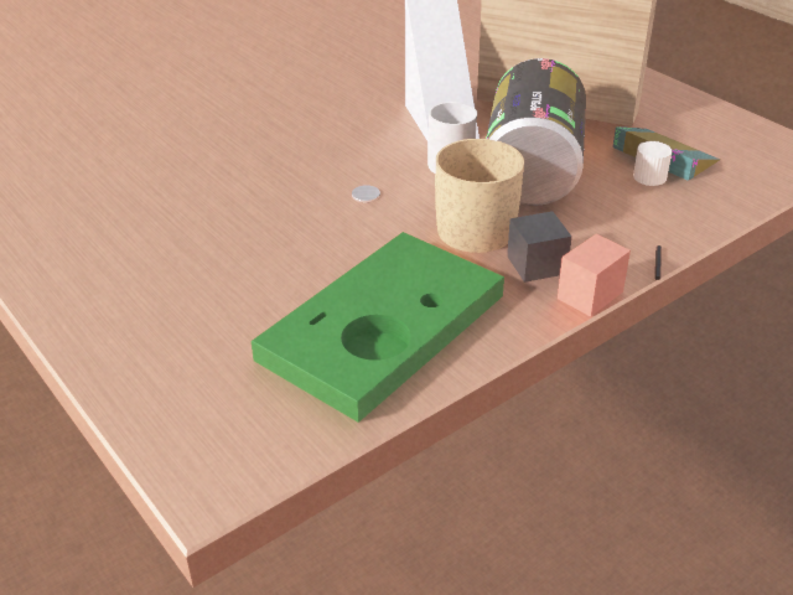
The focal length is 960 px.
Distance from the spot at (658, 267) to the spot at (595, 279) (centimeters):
8
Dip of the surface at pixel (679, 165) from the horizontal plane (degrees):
90
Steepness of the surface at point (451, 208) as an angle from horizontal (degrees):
88
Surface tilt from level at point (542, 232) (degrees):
0
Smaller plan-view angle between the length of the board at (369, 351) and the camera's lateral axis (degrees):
51
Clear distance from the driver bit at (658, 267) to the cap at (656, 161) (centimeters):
9
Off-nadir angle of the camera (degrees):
52
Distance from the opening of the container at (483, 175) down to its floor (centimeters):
6
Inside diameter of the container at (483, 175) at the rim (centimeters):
6
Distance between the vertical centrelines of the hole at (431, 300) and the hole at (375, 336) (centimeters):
5
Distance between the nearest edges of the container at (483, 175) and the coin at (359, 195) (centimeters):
6
